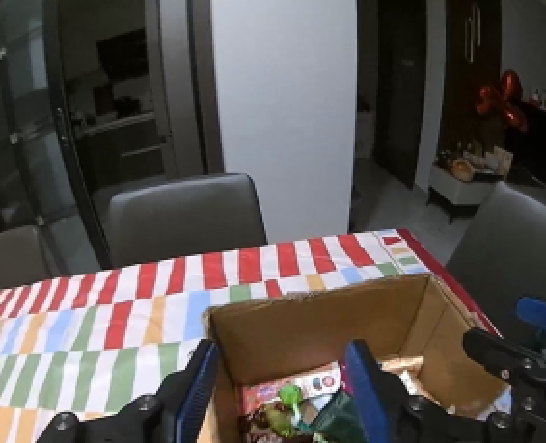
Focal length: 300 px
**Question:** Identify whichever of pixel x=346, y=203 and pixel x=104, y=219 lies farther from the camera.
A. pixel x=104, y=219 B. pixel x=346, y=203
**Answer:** A

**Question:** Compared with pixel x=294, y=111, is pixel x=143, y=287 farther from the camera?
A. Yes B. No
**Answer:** B

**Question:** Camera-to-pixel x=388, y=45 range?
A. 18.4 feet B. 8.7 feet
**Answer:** B

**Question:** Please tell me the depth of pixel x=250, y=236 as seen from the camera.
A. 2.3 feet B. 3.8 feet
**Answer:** A

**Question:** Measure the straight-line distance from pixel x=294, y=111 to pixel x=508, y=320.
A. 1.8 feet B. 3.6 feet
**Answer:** B

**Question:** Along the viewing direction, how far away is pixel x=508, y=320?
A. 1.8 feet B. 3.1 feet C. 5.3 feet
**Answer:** A

